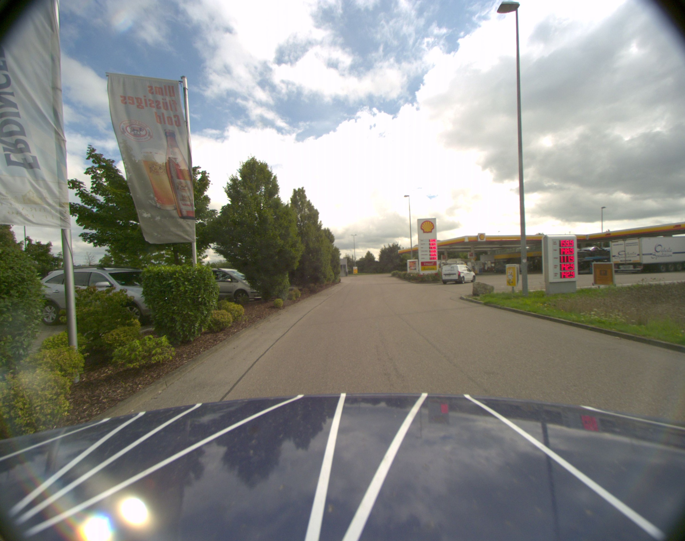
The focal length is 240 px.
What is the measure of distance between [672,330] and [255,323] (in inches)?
396

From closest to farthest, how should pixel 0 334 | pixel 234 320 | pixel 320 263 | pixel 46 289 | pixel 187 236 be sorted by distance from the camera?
1. pixel 0 334
2. pixel 46 289
3. pixel 187 236
4. pixel 234 320
5. pixel 320 263

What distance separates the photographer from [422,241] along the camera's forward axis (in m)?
27.2

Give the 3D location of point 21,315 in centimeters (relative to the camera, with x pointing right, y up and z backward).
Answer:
(-372, -48, -278)

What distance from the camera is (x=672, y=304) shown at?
6.80m

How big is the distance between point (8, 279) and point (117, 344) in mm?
1708

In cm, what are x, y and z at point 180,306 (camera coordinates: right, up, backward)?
(-291, -59, -430)

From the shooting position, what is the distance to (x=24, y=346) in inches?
134

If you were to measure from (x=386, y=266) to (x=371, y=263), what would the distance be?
498cm

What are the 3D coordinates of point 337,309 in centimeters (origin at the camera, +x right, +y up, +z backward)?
(-28, -155, -1035)

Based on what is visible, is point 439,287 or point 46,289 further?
point 439,287

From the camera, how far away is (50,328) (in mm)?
3821

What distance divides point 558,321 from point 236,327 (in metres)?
8.70

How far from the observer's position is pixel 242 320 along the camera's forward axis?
7.56 metres

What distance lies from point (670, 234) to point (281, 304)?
2083 inches

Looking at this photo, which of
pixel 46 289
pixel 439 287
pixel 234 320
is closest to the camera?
pixel 46 289

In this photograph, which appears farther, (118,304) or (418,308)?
(418,308)

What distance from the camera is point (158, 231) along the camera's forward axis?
5.94 meters

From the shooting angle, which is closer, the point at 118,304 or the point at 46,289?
the point at 46,289

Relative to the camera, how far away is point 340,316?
8544 millimetres

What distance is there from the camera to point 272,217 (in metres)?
8.91

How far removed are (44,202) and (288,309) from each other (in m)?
7.31

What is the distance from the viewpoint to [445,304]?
10531 mm
